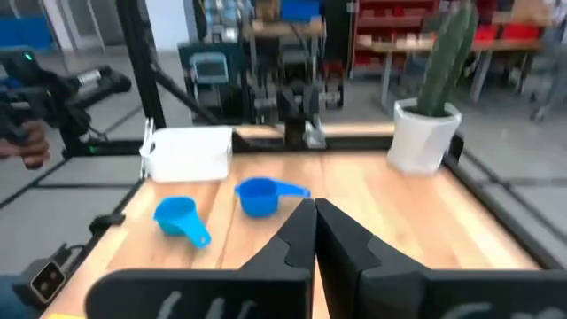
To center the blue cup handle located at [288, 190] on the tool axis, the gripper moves 0.6 centimetres to the left and 18.4 centimetres down.
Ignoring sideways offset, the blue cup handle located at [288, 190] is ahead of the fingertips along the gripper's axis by 38.9 centimetres.
